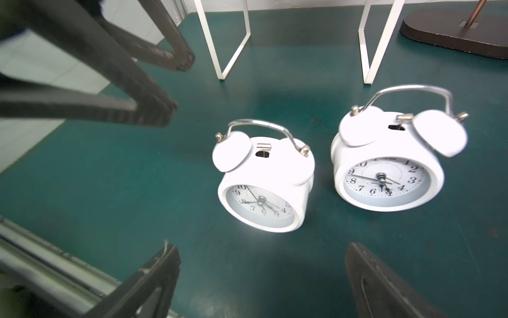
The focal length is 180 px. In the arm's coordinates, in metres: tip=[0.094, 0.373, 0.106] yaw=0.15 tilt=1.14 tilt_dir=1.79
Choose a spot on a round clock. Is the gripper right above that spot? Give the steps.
Round clock: at (389, 175)
Where the gripper would land: (276, 279)
Gap right in the image: about 0.111 m
Gap up in the image: about 0.069 m
Image right, in the arm's axes = (cos(yaw), sin(yaw)) = (cos(0.15), sin(0.15)) = (0.989, 0.149)
Image up, in the arm's axes = (-sin(yaw), cos(yaw)) = (-0.149, 0.989)
Move = gap right * image right + gap up * image up = 0.111 * (0.989, 0.149) + 0.069 * (-0.149, 0.989) = (0.099, 0.085) m
New position = tip + move = (0.094, 0.373) + (0.099, 0.085) = (0.193, 0.458) m
Length of the move = sqrt(0.099^2 + 0.085^2) = 0.130 m
Lined up (within 0.02 m)? 0.130 >= 0.02, so no
